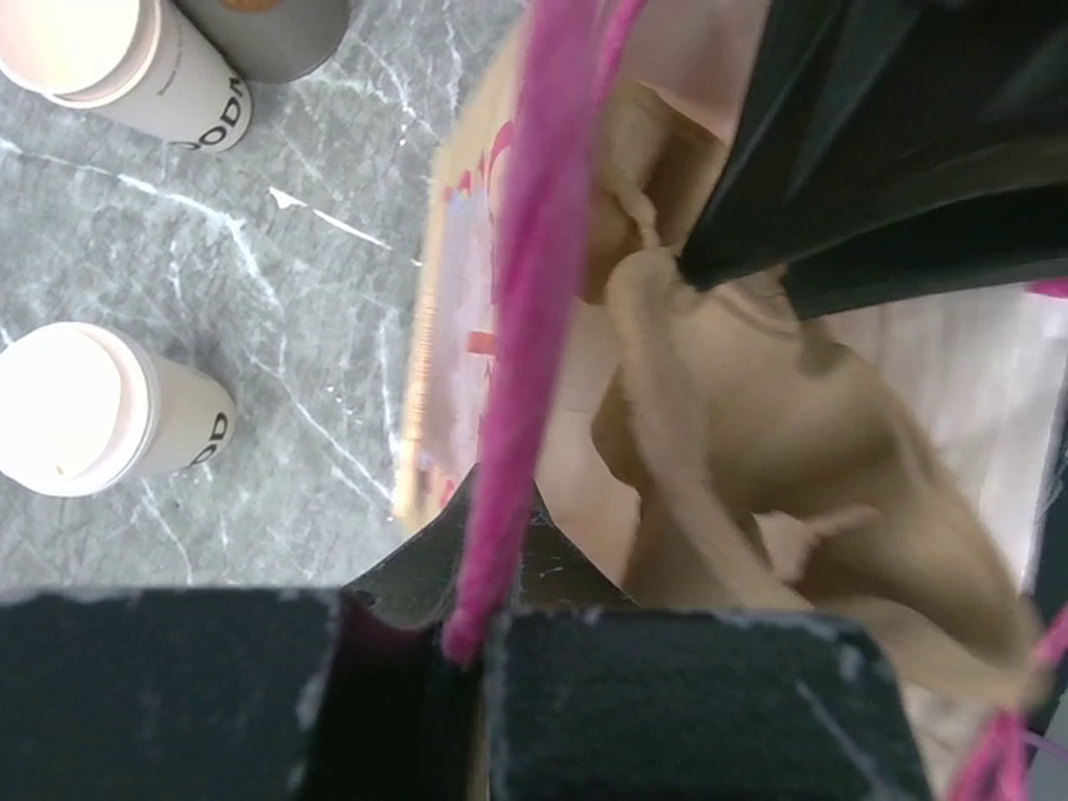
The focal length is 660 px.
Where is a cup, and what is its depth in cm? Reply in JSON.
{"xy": [102, 413], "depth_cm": 32.1}
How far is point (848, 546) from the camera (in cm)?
16.4
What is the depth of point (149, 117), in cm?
37.9
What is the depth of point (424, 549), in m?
0.095
